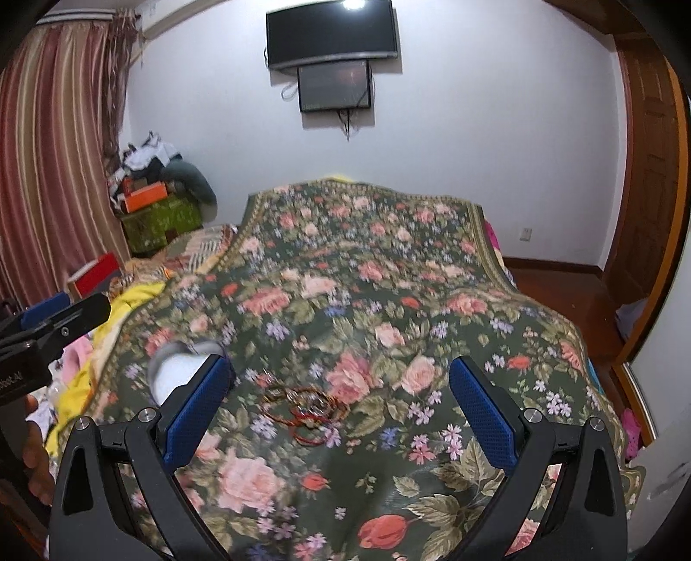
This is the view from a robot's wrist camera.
| the spot at pixel (317, 240)/the spot at pixel (342, 305) farther from lens | spot at pixel (317, 240) |
| distance camera to the spot at pixel (247, 239) (millimetres) | 676 |
| measured distance the spot at pixel (317, 240) to the spot at pixel (546, 263) (millimetres) | 1756 |
| the spot at pixel (546, 263) vs the spot at pixel (430, 402) farther | spot at pixel (546, 263) |
| depth reading for the spot at pixel (244, 114) (millimetres) | 1353 |
| Distance (the spot at pixel (342, 305), the spot at pixel (244, 114)) (millimetres) | 1609 |
| real distance the spot at pixel (401, 131) to the spot at pixel (430, 402) (millimetres) | 1492 |
